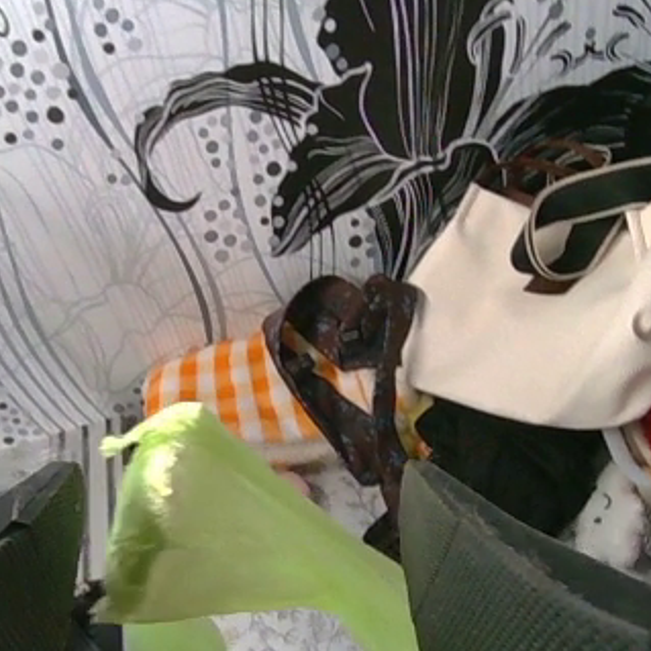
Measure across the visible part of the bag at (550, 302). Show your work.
Actual size ≈ 21.8 cm
Edge pixels: (514, 416), (592, 173)
Size in the image = √((592 - 514)² + (416 - 173)²) = 255 px
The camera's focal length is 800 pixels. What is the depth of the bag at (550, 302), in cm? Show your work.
Depth = focal length × actual size / size in the image = 800 × 21.8 / 255 = 68.4 cm
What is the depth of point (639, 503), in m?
0.669
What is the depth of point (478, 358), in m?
0.753
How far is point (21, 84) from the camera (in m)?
0.676
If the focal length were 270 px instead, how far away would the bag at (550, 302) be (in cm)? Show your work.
Depth = focal length × actual size / size in the image = 270 × 21.8 / 255 = 23.1 cm
